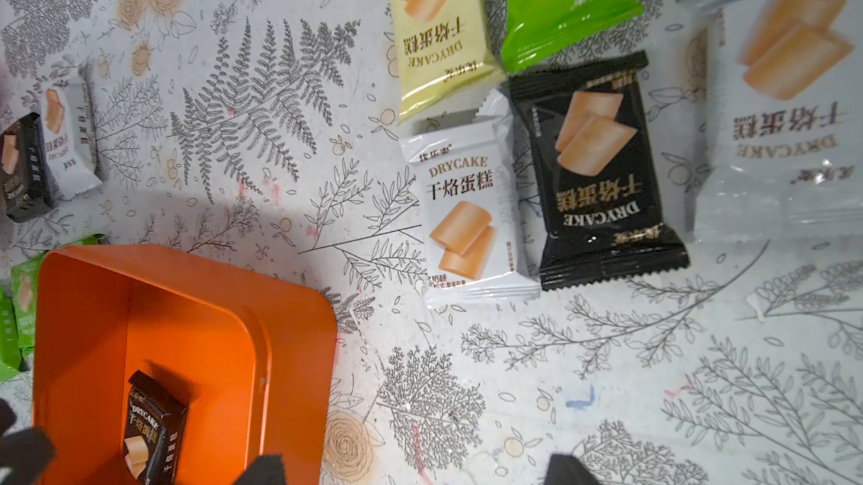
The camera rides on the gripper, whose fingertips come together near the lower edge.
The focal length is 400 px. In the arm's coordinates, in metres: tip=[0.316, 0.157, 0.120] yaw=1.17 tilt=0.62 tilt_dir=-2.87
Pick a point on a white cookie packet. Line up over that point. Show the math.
White cookie packet: pixel (467, 203)
Going straight down, the gripper lands at: (505, 364)
Error right in the image ~ -0.015 m
Error up in the image ~ 0.071 m
Image right, in the arm's axes = (cos(yaw), sin(yaw)) = (cos(1.17), sin(1.17)) = (0.390, 0.921)
Image up, in the arm's axes = (-sin(yaw), cos(yaw)) = (-0.921, 0.390)
Move = error right * image right + error up * image up = -0.015 * (0.390, 0.921) + 0.071 * (-0.921, 0.390) = (-0.071, 0.014) m
Target = tip + move = (0.316, 0.157) + (-0.071, 0.014) = (0.245, 0.171) m
Distance to move = sqrt((-0.071)**2 + 0.014**2) = 0.072 m
Already lined up (within 0.02 m)? 0.072 >= 0.02, so no
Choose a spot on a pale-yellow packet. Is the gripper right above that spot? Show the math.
Pale-yellow packet: pixel (436, 16)
Going straight down, the gripper lands at: (505, 364)
Error right in the image ~ -0.029 m
Error up in the image ~ 0.151 m
Image right, in the arm's axes = (cos(yaw), sin(yaw)) = (cos(1.17), sin(1.17)) = (0.390, 0.921)
Image up, in the arm's axes = (-sin(yaw), cos(yaw)) = (-0.921, 0.390)
Move = error right * image right + error up * image up = -0.029 * (0.390, 0.921) + 0.151 * (-0.921, 0.390) = (-0.150, 0.032) m
Target = tip + move = (0.316, 0.157) + (-0.150, 0.032) = (0.166, 0.189) m
Distance to move = sqrt((-0.150)**2 + 0.032**2) = 0.153 m
Lined up (within 0.02 m)? 0.153 >= 0.02, so no
